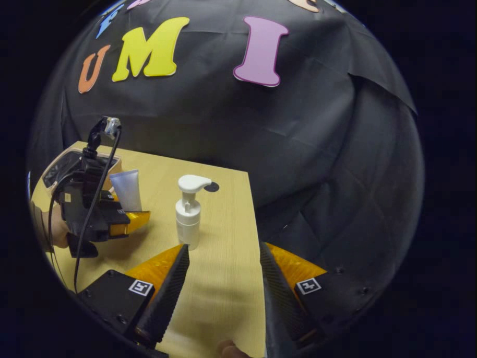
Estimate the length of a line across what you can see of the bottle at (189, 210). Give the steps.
Real size ≈ 4.6 cm
Endpoints: (174, 207), (200, 213)
Size in pixels = √((200 - 174)² + (213 - 207)²) = 27 px
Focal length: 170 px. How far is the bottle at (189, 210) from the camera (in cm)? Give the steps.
Depth = focal length × real size / size in pixels = 170 × 4.6 / 27 = 29.0 cm
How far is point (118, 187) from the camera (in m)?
0.268
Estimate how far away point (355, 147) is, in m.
0.559
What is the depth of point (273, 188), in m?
0.814
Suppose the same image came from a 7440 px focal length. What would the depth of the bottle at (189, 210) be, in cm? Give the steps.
Depth = focal length × real size / size in pixels = 7440 × 4.6 / 27 = 1267.6 cm
